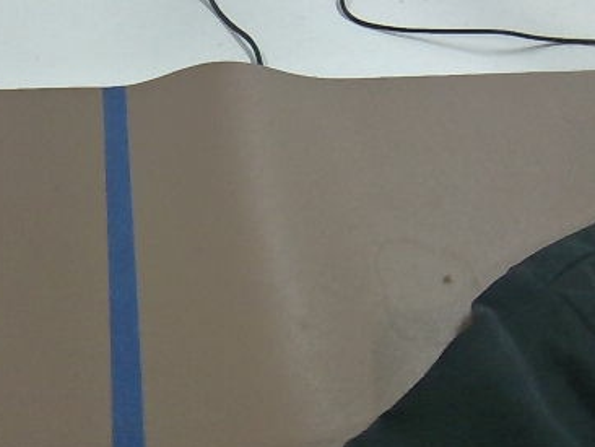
Estimate the real-world distance between the spot at (x=191, y=59) and the spot at (x=381, y=347). Round it.
13 inches.

Estimate the real-world distance between the spot at (x=181, y=41) and the spot at (x=169, y=438). Round it.
14 inches.

Estimate the real-world distance between the spot at (x=301, y=90) and the spot at (x=5, y=184). Round it.
5 inches.

Which sits further from the lens, the spot at (x=181, y=41) or the spot at (x=5, y=184)?
The spot at (x=181, y=41).

Along the optical axis, what's the offset from the spot at (x=301, y=90) to the spot at (x=191, y=59)? Round it.
7 inches.

Of the spot at (x=169, y=438) and the spot at (x=278, y=75), which one is farther from the camera?
The spot at (x=278, y=75).

